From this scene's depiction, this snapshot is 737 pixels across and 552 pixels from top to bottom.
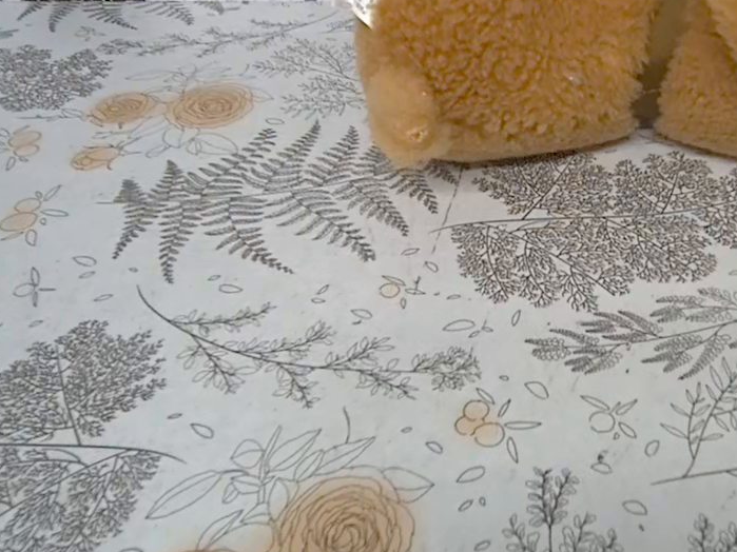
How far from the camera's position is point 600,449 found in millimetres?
219

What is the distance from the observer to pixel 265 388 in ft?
0.838

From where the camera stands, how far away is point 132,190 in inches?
13.57

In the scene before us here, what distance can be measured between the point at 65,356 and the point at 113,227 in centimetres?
6.6

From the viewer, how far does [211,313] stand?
0.933ft

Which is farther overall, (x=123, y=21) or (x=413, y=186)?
(x=123, y=21)

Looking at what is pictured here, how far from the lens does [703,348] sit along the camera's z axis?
239mm

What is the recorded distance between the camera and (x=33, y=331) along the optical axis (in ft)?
0.947

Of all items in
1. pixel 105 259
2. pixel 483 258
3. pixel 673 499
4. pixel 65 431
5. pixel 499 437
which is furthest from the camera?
pixel 105 259

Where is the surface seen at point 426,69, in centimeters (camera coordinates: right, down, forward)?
(2.3, -7.3, 26.8)

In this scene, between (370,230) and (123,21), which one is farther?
(123,21)

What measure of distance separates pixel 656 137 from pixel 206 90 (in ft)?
0.774

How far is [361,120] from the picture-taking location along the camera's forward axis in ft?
1.205

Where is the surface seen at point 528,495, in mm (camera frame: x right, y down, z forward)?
(49, 62, 213)

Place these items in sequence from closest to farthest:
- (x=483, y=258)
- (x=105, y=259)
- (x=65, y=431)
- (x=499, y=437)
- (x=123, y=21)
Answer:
(x=499, y=437) < (x=65, y=431) < (x=483, y=258) < (x=105, y=259) < (x=123, y=21)

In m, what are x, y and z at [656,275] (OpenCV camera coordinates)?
(0.115, 0.000, 0.267)

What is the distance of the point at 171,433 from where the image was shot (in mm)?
248

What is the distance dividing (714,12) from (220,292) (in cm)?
21.7

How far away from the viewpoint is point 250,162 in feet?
1.149

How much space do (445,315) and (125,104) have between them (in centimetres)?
21.6

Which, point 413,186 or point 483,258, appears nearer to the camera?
point 483,258

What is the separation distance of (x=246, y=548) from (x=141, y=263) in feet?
0.424

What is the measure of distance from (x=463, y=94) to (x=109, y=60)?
239 mm
